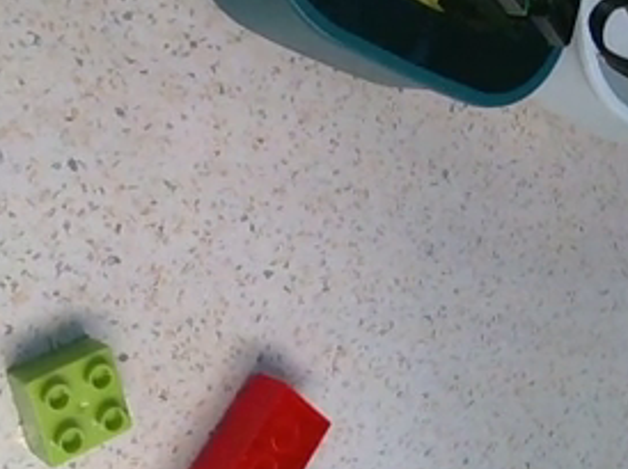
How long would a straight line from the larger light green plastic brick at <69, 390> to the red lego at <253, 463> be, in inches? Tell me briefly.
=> Around 3.4 inches.
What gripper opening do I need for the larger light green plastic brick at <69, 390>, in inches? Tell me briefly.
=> Around 1.4 inches, I'd say.
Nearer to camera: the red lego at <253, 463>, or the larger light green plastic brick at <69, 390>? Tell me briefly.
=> The larger light green plastic brick, I think.
